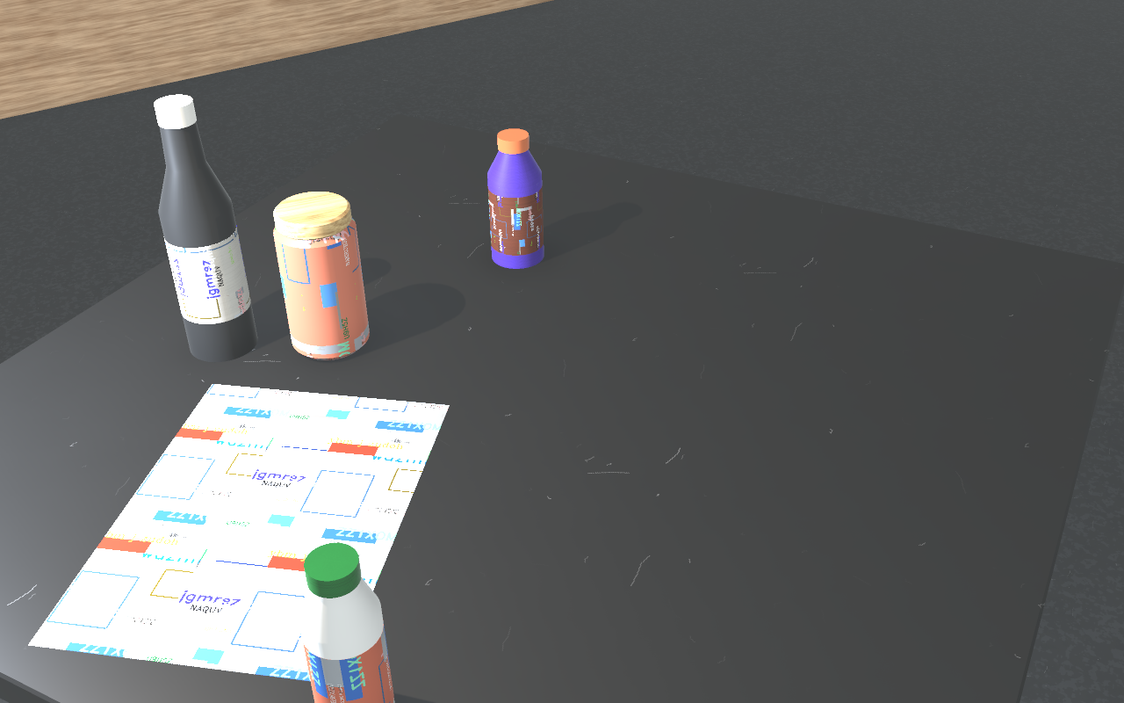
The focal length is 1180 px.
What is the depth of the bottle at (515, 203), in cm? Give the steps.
Actual size ≈ 13.8 cm
Opposite edges: (512, 128), (519, 268)
Apparent size = √((519 - 512)² + (268 - 128)²) = 140 px
Distance from the camera = focal length · actual size / apparent size = 1180 · 13.8 / 140 = 116.3 cm
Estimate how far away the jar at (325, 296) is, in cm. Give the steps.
Actual size ≈ 14.5 cm
Opposite edges: (308, 193), (336, 358)
Apparent size = √((336 - 308)² + (358 - 193)²) = 167 px
Distance from the camera = focal length · actual size / apparent size = 1180 · 14.5 / 167 = 102.5 cm
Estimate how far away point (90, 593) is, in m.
0.814
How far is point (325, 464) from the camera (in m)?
0.926
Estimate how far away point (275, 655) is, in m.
0.766
